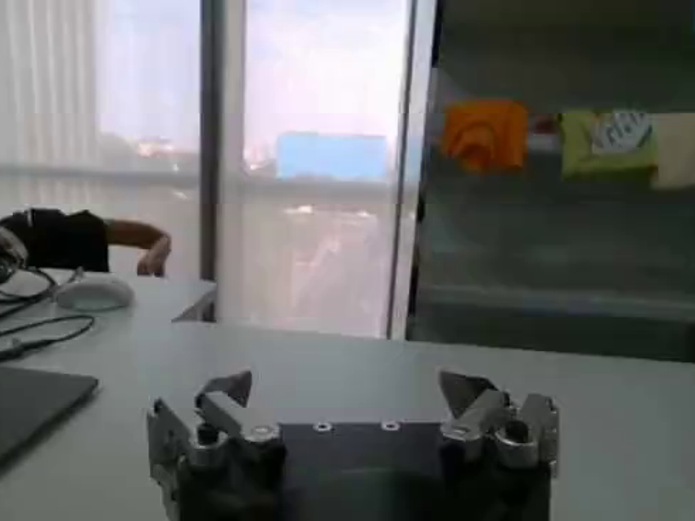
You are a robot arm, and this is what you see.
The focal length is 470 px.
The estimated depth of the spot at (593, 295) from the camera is 1.147 meters.
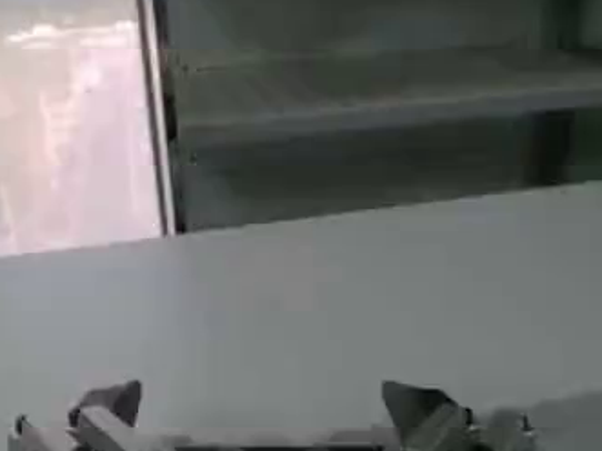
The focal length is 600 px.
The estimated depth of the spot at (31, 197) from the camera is 1.501 meters.
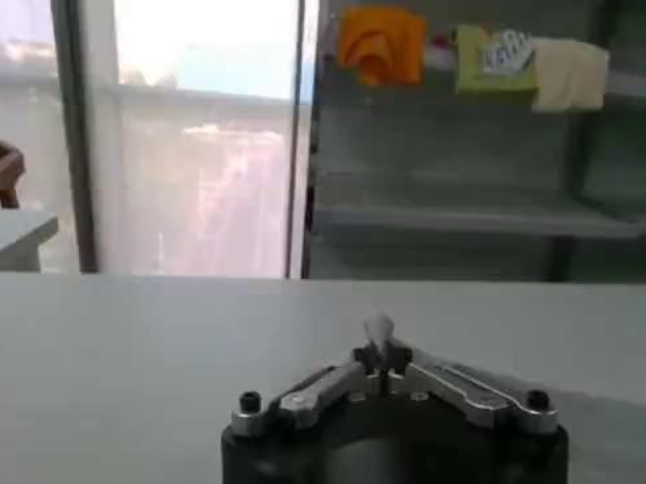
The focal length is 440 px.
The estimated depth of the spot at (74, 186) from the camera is 1.508 meters.
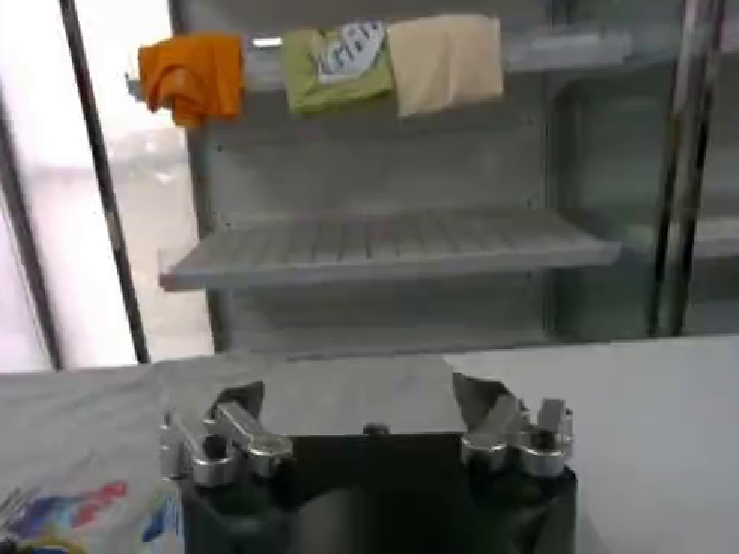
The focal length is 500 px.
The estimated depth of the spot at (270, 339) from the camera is 1.396 meters.
